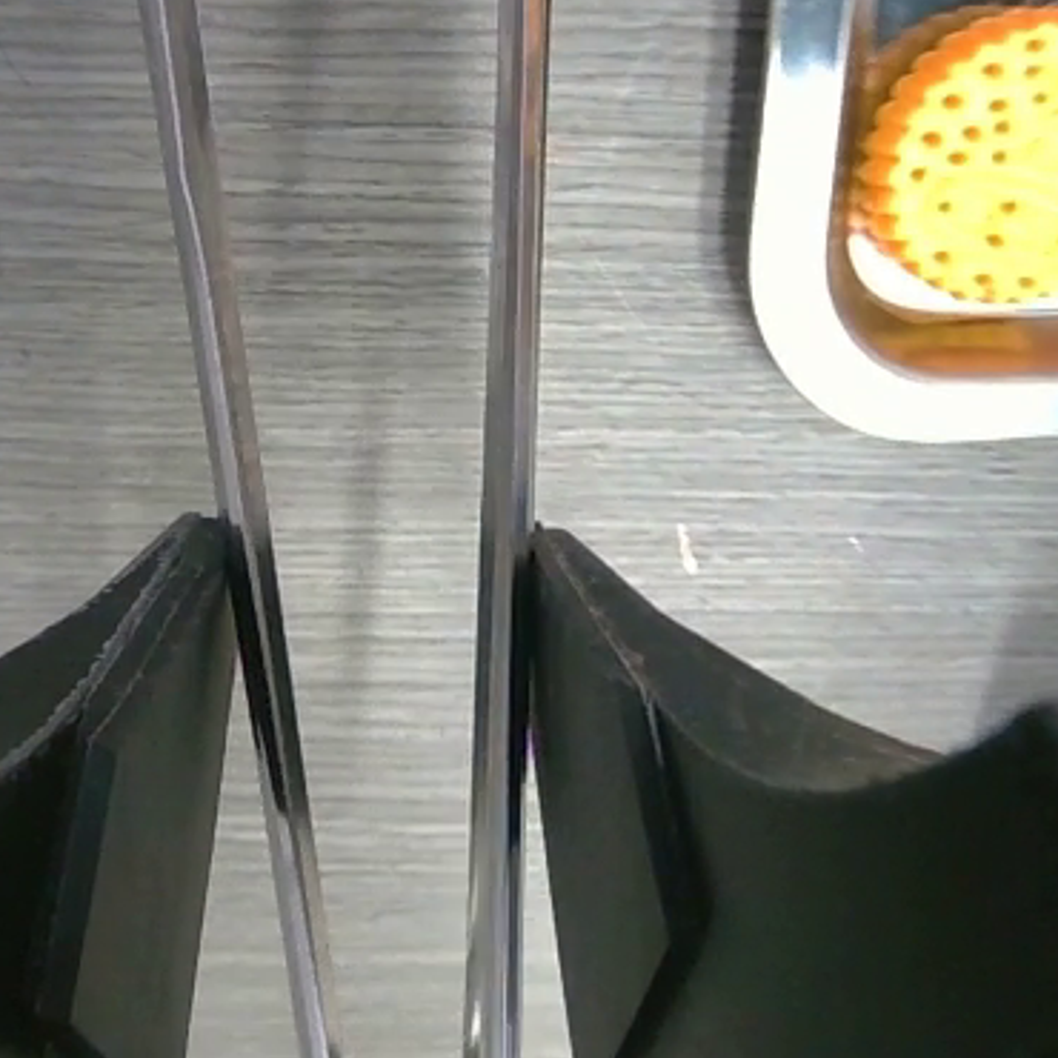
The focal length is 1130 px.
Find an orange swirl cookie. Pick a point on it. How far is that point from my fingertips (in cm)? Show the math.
Where the fingertips would meet: pixel (375, 538), depth ≈ 14.9 cm
Orange swirl cookie: pixel (1022, 150), depth ≈ 17.5 cm
Ahead = object depth − fingertip depth = 17.5 − 14.9 = 2.6 cm
Right of the fingertips ≈ 10.1 cm
Down from the fingertips ≈ -5.8 cm
Straight-line distance = √(ahead² + right² + down²) = √(2.6² + 10.1² + (-5.8)²) = 11.9 cm
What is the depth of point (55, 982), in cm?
6.9
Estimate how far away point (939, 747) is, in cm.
22.9
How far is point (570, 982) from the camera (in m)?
0.109
